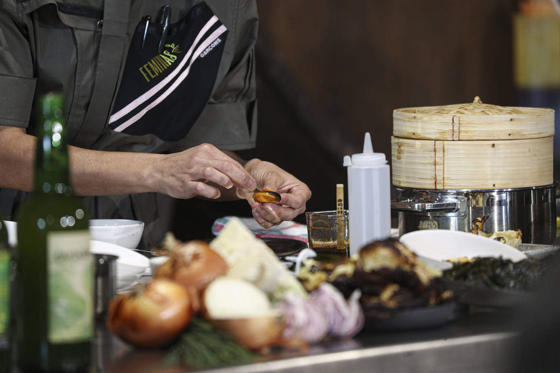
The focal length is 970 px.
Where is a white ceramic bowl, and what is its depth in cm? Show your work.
Pixel: (457, 245)
Edges: (400, 239), (524, 254)
Size in the image = √((524 − 400)² + (254 − 239)²) = 125 px
Physical size ≈ 18.7 cm
Depth = focal length × physical size ÷ size in the image = 970 × 18.7 ÷ 125 = 145.1 cm
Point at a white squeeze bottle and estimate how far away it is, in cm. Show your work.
Pixel: (368, 197)
Edges: (368, 132), (368, 242)
Size in the image = 242 − 132 = 110 px
Physical size ≈ 15.6 cm
Depth = focal length × physical size ÷ size in the image = 970 × 15.6 ÷ 110 = 137.6 cm
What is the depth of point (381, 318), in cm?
114.4
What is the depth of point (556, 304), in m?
1.130
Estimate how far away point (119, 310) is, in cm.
111.3
